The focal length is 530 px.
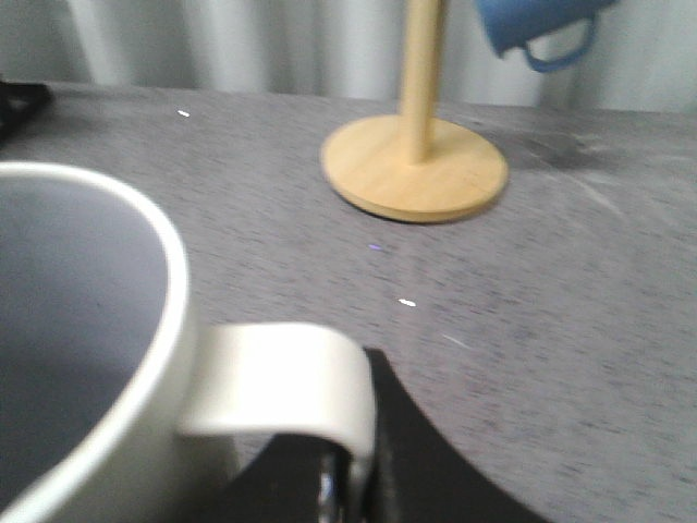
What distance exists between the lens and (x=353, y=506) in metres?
0.086

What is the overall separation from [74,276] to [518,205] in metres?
0.299

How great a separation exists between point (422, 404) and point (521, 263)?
11.7cm

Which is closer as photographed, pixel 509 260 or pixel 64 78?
pixel 509 260

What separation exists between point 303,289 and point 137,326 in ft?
0.578

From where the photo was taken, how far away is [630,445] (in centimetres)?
21.7

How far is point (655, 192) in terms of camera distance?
0.366m

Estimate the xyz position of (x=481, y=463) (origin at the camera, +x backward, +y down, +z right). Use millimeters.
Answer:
(-210, 83, 53)

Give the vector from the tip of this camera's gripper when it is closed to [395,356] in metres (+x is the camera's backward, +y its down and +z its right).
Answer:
(-0.136, 0.019, 0.021)

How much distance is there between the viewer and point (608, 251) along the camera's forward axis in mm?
315

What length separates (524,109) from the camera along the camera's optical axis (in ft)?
1.550

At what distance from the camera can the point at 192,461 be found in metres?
0.084

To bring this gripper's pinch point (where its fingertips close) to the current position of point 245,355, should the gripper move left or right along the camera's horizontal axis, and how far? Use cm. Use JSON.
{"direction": "left", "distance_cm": 1.9}

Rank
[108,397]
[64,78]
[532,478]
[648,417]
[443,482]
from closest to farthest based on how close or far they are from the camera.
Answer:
[443,482]
[108,397]
[532,478]
[648,417]
[64,78]

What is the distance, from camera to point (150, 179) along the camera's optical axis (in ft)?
1.241

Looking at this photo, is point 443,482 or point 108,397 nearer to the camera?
point 443,482

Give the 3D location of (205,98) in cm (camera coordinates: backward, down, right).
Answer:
(-49.0, -13.7, -12.7)

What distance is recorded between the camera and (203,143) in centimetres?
42.1

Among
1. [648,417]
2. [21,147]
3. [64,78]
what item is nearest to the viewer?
[648,417]

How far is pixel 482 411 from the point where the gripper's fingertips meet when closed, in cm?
13.1

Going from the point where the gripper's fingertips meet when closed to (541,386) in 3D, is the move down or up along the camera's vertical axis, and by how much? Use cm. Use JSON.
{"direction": "down", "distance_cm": 2.9}

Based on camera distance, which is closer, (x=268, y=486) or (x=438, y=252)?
(x=268, y=486)

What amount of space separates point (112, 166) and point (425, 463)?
0.379 m

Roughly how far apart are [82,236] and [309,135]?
342mm

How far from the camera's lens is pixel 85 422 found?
0.132 metres

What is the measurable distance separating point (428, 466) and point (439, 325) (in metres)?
0.200

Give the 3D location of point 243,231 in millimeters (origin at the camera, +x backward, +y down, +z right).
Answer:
(-331, -11, -63)
